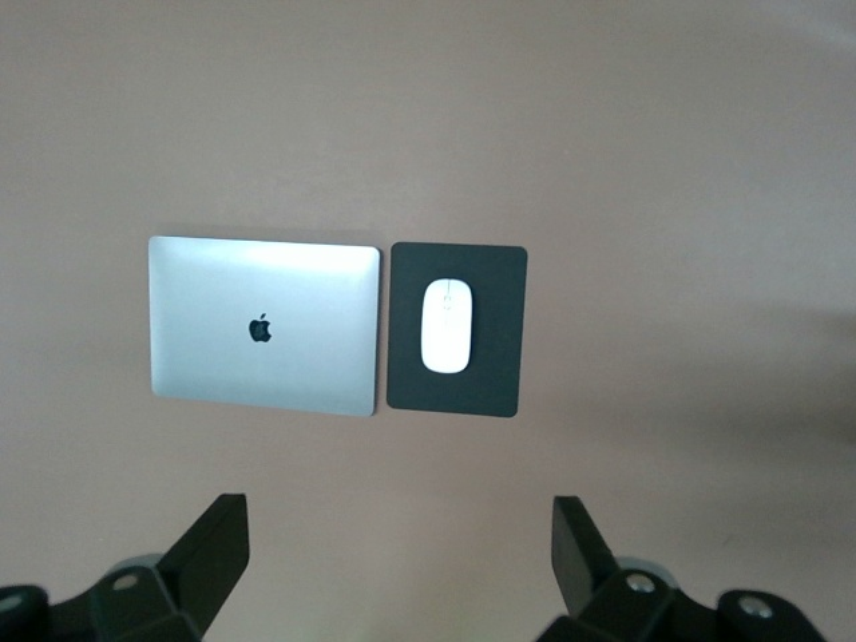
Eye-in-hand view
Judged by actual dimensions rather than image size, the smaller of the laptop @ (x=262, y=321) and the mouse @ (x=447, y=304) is the mouse.
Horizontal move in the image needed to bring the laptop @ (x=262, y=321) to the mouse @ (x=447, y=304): right.
